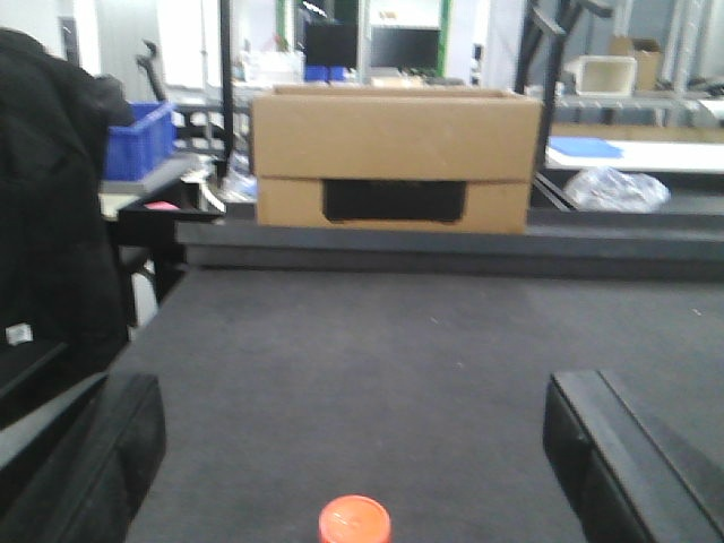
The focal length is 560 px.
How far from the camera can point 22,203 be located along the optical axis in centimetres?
92.4

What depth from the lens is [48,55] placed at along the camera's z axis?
101.0 centimetres

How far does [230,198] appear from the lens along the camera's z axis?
136.9 cm

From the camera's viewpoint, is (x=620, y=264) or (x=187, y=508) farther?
(x=620, y=264)

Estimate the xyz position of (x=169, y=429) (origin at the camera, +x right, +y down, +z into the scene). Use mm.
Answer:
(-181, 183, 561)

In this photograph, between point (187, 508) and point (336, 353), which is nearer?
point (187, 508)

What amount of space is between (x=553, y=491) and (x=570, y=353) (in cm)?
25.3

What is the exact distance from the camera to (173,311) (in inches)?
31.44

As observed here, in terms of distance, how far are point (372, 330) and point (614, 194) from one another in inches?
44.24

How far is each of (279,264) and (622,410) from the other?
85.8 cm

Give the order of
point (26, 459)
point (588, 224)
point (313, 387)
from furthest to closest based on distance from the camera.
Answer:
point (588, 224)
point (313, 387)
point (26, 459)

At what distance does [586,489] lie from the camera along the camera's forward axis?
0.085m

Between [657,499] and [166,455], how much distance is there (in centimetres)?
52.9

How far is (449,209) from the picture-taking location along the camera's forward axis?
0.928 meters

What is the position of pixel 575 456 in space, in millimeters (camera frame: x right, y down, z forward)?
(36, 33, 89)

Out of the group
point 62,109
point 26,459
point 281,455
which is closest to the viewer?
point 26,459

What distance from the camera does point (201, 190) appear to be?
146.2 centimetres

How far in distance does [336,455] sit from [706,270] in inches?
29.08

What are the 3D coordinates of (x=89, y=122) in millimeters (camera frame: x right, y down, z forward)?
(-484, -231, 1048)

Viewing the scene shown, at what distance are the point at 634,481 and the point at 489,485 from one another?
1.535 ft

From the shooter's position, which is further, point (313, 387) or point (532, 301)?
point (532, 301)

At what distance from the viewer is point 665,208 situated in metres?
1.634

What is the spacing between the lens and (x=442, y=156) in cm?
88.9
